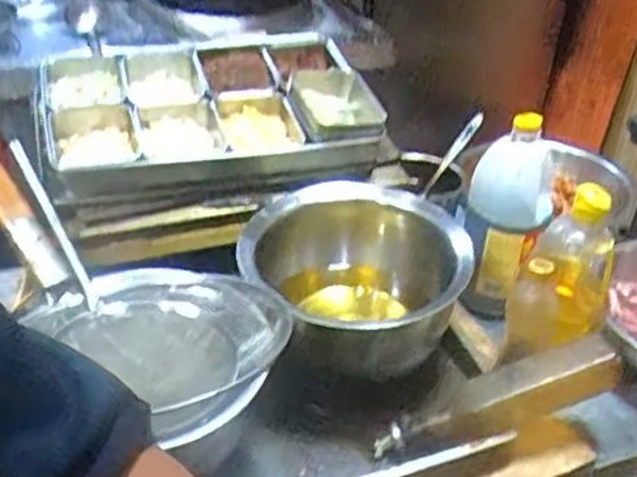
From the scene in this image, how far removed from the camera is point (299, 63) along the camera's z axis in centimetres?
112.5

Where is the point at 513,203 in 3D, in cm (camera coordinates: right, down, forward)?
(26.1, -4.6, 100.1)

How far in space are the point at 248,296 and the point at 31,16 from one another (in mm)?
1575

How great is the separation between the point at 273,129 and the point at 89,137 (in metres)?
0.243

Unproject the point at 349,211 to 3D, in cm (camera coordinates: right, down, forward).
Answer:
(4.1, -3.5, 100.2)

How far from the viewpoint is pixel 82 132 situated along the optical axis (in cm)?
102.3

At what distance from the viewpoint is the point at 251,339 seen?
77.9 centimetres

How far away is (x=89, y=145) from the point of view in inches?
40.04

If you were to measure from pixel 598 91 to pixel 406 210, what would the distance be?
1.427 metres

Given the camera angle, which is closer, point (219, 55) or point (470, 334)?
point (470, 334)

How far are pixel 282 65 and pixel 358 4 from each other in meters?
1.218

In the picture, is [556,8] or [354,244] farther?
[556,8]

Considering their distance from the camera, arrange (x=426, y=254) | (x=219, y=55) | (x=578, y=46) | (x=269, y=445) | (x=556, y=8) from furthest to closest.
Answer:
(x=556, y=8), (x=578, y=46), (x=219, y=55), (x=426, y=254), (x=269, y=445)

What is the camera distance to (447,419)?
819 mm

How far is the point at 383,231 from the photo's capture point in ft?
3.265

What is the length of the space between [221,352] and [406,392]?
0.219 metres

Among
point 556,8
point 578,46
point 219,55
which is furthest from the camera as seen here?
point 556,8

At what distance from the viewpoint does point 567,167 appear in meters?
1.254

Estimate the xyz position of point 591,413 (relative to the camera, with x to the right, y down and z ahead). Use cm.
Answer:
(33.7, 21.7, 91.6)

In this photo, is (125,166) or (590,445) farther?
(125,166)

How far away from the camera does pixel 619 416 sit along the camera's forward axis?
0.920 metres

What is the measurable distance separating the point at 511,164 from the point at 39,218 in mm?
590

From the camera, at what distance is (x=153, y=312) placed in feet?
2.750
